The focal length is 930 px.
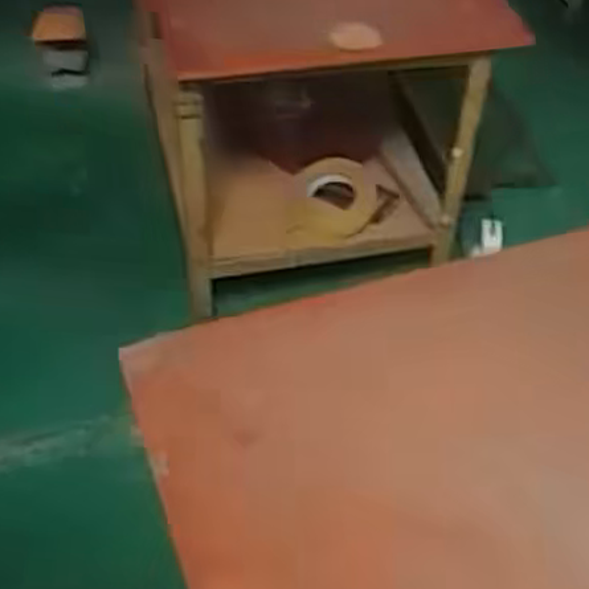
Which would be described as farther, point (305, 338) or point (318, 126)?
point (318, 126)

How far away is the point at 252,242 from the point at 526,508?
81.8 centimetres

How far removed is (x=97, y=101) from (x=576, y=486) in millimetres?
1357

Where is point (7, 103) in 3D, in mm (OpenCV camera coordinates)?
(-531, -358, 1799)

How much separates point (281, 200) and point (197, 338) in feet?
2.242

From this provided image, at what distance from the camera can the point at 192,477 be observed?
74.1cm

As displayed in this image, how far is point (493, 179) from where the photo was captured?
1.703 metres

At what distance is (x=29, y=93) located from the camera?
182.8 centimetres

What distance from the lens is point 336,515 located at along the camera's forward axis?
0.719 meters

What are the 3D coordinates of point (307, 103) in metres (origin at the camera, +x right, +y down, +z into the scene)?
(0.025, -0.310, 1.506)

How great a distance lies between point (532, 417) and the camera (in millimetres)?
757

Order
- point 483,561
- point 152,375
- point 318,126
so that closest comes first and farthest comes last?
point 483,561, point 152,375, point 318,126

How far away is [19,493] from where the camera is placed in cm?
124.1

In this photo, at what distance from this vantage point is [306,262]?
1440mm

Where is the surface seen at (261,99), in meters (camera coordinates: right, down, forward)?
(-0.050, -0.315, 1.510)

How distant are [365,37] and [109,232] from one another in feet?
2.668

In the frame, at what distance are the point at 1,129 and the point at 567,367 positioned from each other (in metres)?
1.308

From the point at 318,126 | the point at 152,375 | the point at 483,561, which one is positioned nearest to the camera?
the point at 483,561

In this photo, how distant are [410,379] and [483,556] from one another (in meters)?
0.162

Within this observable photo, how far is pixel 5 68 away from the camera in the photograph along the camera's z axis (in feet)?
6.084

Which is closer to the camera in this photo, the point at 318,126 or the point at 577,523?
the point at 577,523

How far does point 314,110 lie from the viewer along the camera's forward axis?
151.3 cm
